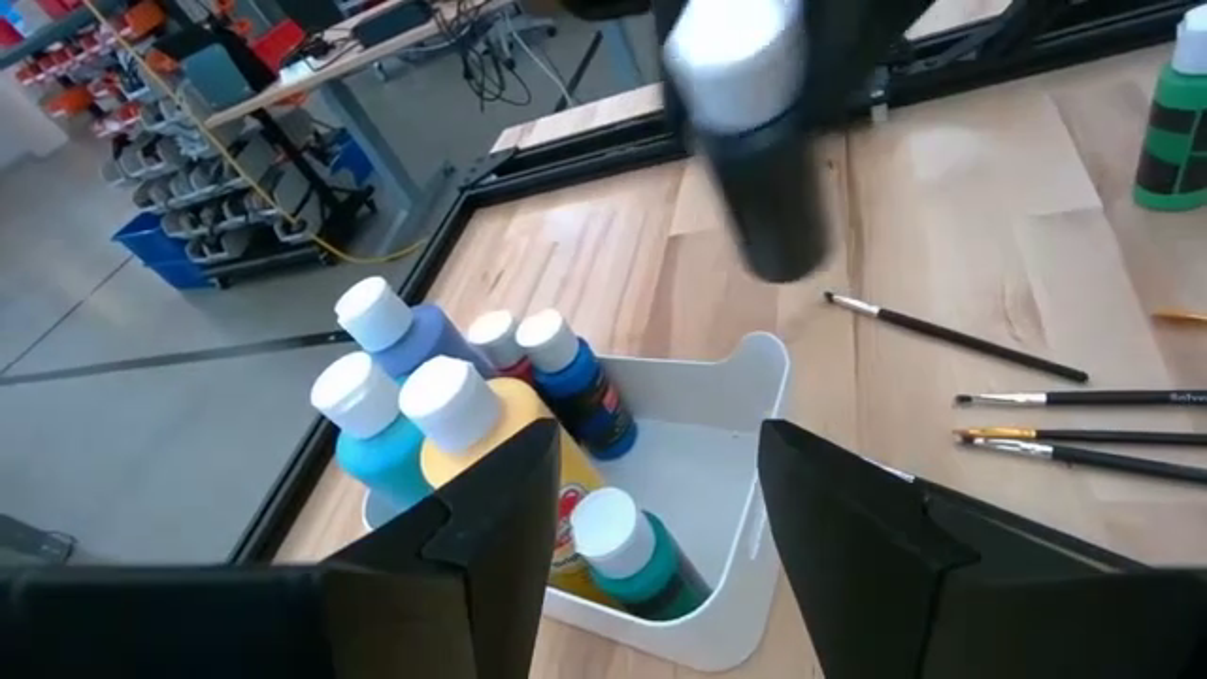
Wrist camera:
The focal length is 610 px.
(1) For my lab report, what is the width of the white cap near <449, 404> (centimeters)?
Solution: 3.2
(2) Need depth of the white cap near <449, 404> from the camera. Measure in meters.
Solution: 0.195
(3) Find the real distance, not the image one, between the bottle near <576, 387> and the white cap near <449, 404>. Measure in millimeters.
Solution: 129
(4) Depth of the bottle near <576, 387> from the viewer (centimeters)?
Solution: 32.0
